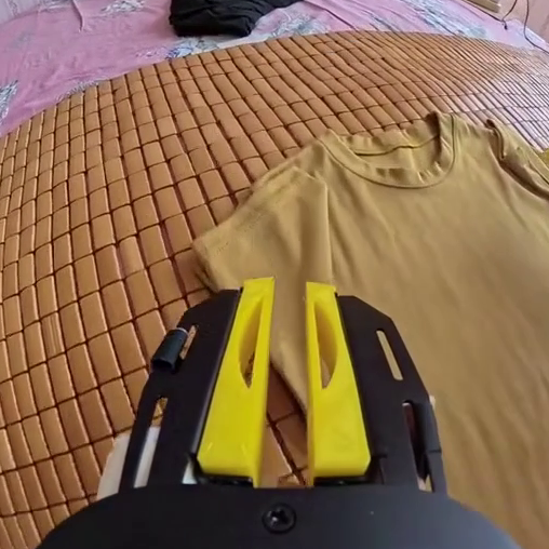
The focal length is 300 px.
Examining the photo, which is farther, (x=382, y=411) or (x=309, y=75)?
(x=309, y=75)

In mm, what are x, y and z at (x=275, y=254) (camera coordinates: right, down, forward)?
(0, -15, 230)

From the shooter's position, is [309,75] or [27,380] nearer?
[27,380]

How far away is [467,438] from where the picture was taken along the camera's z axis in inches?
7.10

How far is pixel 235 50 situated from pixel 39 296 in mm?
416

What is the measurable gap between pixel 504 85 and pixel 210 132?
540 millimetres

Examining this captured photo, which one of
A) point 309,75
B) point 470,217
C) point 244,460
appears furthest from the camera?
point 309,75

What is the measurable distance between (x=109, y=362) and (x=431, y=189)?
1.066 ft

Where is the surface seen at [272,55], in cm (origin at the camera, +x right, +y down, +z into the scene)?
(-0.6, -31.9, 38.0)

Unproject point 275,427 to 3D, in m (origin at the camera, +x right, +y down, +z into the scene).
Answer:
(0.000, 0.103, 0.190)

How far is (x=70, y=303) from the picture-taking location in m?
0.222

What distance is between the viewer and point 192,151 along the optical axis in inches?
11.33

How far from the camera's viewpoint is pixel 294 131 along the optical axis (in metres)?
0.305

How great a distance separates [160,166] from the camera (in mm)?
280

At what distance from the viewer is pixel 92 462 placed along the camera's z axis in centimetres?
17.4

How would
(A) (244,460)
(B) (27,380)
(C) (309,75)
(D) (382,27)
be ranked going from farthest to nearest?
(D) (382,27), (C) (309,75), (B) (27,380), (A) (244,460)

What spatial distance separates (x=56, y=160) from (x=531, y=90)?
2.687 ft

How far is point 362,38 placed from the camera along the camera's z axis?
41.5 centimetres

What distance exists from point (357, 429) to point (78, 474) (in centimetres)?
22.4

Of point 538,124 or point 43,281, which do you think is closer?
point 43,281

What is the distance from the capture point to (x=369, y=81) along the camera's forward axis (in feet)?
1.160

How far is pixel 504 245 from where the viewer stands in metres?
0.253

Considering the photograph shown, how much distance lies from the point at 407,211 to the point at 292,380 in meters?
0.183
